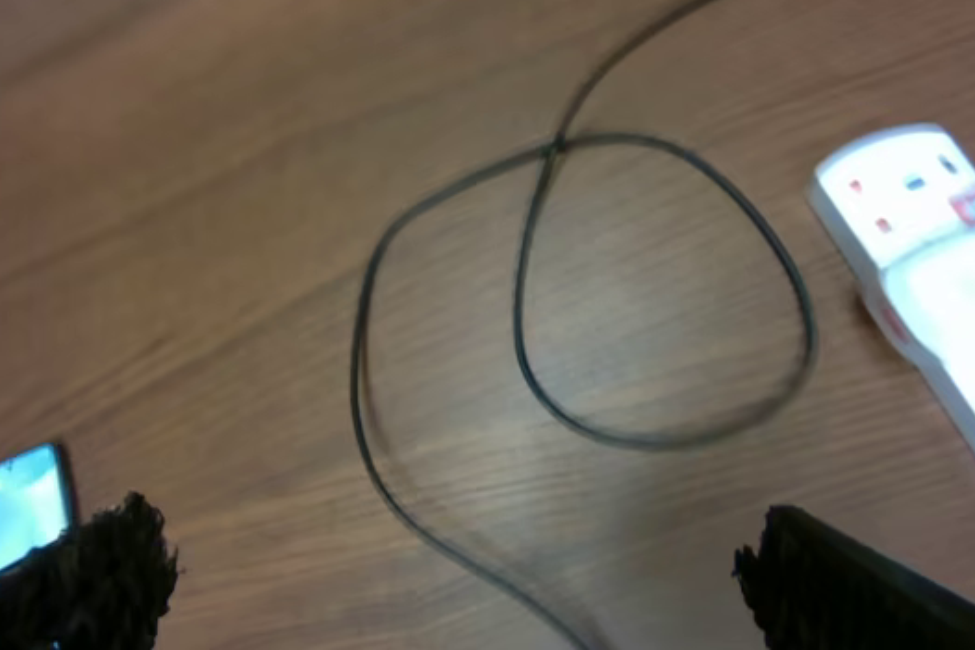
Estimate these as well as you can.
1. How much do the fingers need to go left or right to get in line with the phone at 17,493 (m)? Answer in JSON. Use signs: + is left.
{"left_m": 0.30}
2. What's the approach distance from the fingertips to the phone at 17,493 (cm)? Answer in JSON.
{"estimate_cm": 23}
